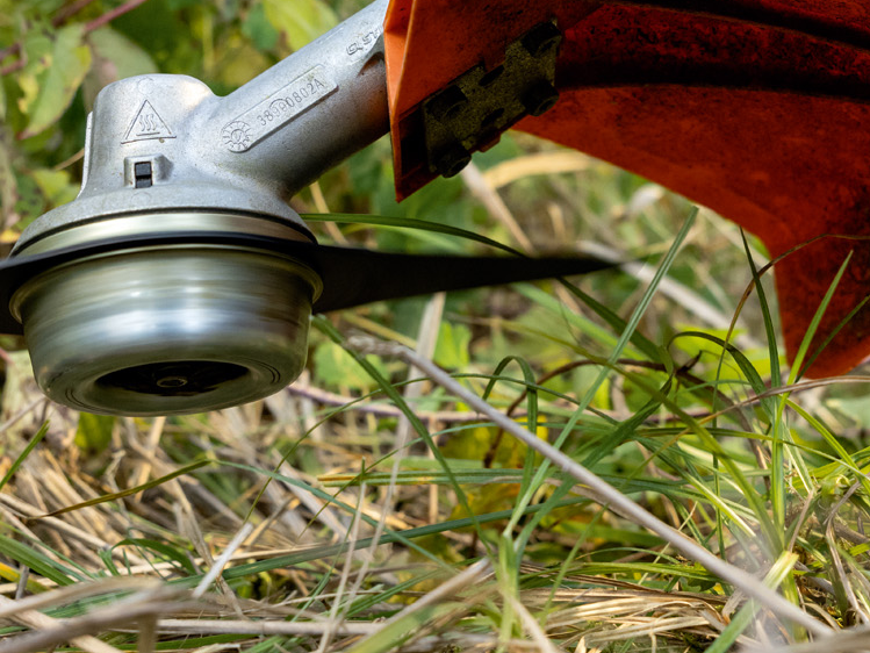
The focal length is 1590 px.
The blade hub at 167,328 length in mm? Reply in plain English. 74 millimeters, roughly.
The metal gearbox housing at 208,194: how wide in mm? Reply in plain English. Somewhere near 75 millimeters.
